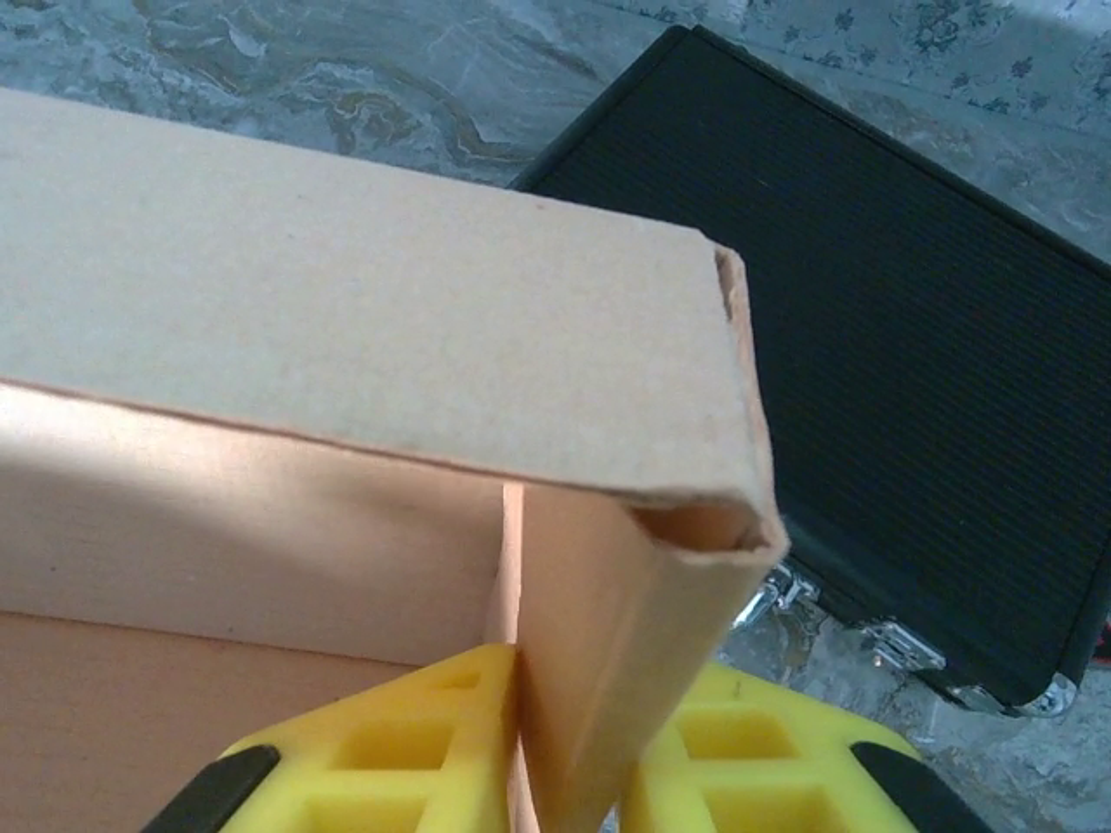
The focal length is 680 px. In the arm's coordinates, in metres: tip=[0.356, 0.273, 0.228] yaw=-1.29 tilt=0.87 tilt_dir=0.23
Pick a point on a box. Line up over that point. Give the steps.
Box: pixel (349, 420)
Going straight down, the gripper lands at: (565, 673)
Error right in the image ≈ -0.017 m
Error up in the image ≈ 0.012 m
Image right, in the arm's axes = (cos(yaw), sin(yaw)) = (cos(-1.29), sin(-1.29)) = (0.277, -0.961)
Image up, in the arm's axes = (-sin(yaw), cos(yaw)) = (0.961, 0.277)
Move = error right × image right + error up × image up = -0.017 × (0.277, -0.961) + 0.012 × (0.961, 0.277) = (0.007, 0.020) m
Goal = tip + move = (0.356, 0.273) + (0.007, 0.020) = (0.363, 0.293) m
Length of the move = √(0.007² + 0.020²) = 0.021 m
Lined up already (within 0.02 m)? 0.021 ≥ 0.02, so no
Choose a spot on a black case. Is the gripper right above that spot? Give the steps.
Black case: pixel (931, 328)
Going straight down, the gripper lands at: (565, 673)
Error right in the image ≈ 0.168 m
Error up in the image ≈ 0.144 m
Image right, in the arm's axes = (cos(yaw), sin(yaw)) = (cos(-1.29), sin(-1.29)) = (0.277, -0.961)
Image up, in the arm's axes = (-sin(yaw), cos(yaw)) = (0.961, 0.277)
Move = error right × image right + error up × image up = 0.168 × (0.277, -0.961) + 0.144 × (0.961, 0.277) = (0.185, -0.122) m
Goal = tip + move = (0.356, 0.273) + (0.185, -0.122) = (0.541, 0.151) m
Length of the move = √(0.185² + (-0.122)²) = 0.222 m
Lined up (within 0.02 m)? 0.222 ≥ 0.02, so no
